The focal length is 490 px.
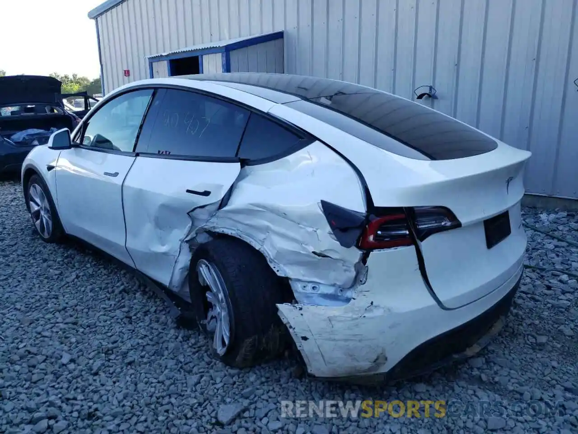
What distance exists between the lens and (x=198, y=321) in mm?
2826

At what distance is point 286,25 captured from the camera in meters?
7.76

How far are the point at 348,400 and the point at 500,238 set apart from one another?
3.56 feet

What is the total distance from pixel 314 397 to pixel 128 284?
6.43 ft

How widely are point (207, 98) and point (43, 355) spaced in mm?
1784

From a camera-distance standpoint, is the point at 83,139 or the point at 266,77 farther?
the point at 83,139

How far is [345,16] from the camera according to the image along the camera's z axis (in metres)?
6.75

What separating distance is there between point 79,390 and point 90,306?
3.29 feet

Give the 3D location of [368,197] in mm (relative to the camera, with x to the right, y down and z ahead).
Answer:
(330, -79, 2012)

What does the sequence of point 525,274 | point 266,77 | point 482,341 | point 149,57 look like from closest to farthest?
point 482,341 → point 266,77 → point 525,274 → point 149,57

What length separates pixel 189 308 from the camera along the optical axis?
303cm

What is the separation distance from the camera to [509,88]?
18.3 feet

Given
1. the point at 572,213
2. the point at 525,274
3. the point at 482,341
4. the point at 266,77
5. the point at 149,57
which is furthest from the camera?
the point at 149,57

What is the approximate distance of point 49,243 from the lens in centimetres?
469

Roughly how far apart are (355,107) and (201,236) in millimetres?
1107

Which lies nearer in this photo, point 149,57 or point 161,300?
point 161,300

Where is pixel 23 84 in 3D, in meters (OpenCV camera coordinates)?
(-4.61, -2.30, 8.46)

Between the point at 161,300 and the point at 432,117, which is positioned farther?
the point at 161,300

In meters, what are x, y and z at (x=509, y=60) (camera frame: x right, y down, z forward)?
(2.50, -1.77, 5.51)

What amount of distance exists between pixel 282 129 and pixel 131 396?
1550 millimetres

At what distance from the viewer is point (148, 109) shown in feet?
10.8

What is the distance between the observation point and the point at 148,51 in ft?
37.1

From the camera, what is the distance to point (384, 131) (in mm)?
2393
